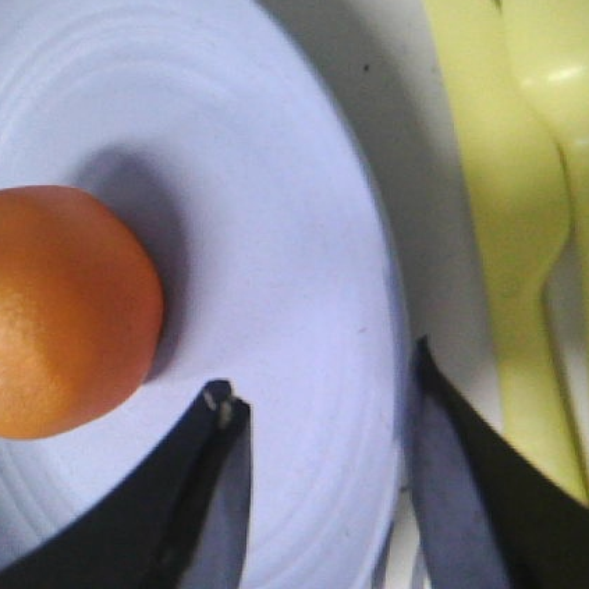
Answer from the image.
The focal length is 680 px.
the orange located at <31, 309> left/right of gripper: Left
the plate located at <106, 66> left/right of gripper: Left
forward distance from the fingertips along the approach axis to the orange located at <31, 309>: 5cm
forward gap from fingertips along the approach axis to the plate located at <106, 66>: 12cm
